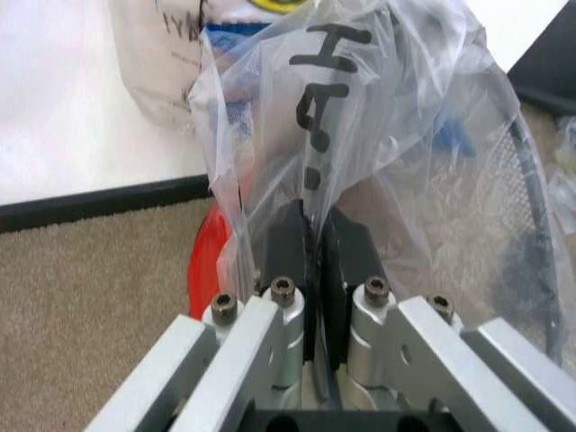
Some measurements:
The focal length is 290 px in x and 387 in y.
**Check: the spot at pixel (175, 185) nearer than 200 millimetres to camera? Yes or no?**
No.

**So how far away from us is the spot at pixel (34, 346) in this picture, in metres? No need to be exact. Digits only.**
0.41

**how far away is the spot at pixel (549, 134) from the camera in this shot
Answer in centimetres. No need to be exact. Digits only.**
86

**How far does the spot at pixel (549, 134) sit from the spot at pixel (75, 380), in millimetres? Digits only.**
1226

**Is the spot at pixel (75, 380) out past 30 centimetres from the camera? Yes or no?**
Yes.

